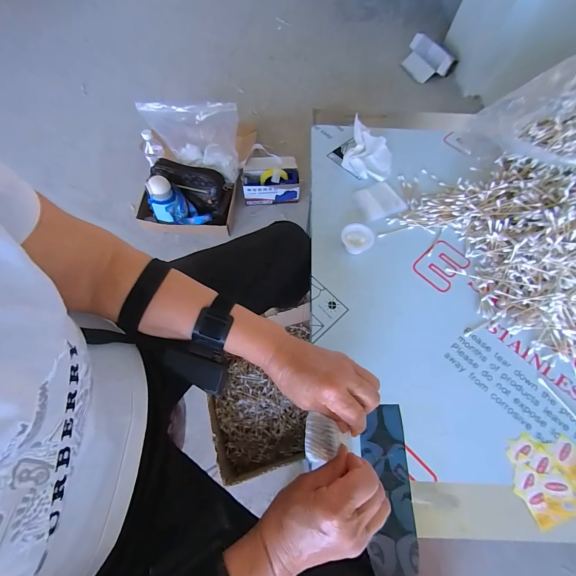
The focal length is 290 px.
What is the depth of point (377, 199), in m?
0.54
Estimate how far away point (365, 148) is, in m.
0.57
